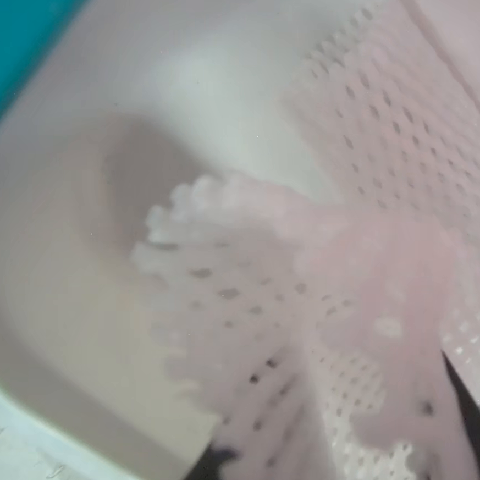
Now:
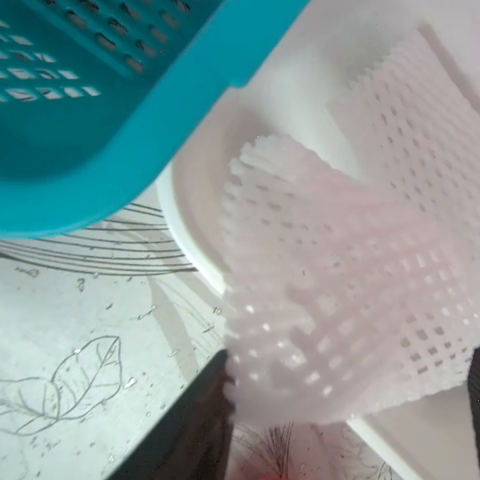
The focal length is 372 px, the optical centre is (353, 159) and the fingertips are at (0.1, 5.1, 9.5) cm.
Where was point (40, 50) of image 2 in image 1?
out of view
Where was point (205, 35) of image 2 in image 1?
out of view
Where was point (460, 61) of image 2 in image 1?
[447, 37]
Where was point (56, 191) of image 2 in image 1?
out of view
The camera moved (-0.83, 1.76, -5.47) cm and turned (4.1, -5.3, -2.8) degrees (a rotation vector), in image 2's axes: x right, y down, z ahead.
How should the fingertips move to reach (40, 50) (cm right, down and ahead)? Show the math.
In image 1: out of view, so can't triangulate
Depth ≈ 16.1 cm
Right of the camera ≈ -13.5 cm
Down from the camera ≈ -4.4 cm
From the fingertips = (right, down, depth) - fingertips = (-13.5, -4.4, 16.1) - (0.1, 5.1, 9.5) = (-13.6, -9.5, 6.6) cm
Would closing now pinch that exact spot? no
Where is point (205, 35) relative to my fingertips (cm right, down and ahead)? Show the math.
In image 1: out of view, so can't triangulate
Depth ≈ 9.6 cm
Right of the camera ≈ -3.8 cm
Down from the camera ≈ -3.0 cm
From the fingertips = (right, down, depth) - fingertips = (-3.8, -3.0, 9.6) - (0.1, 5.1, 9.5) = (-3.9, -8.1, 0.1) cm
Would closing now pinch that exact spot? no
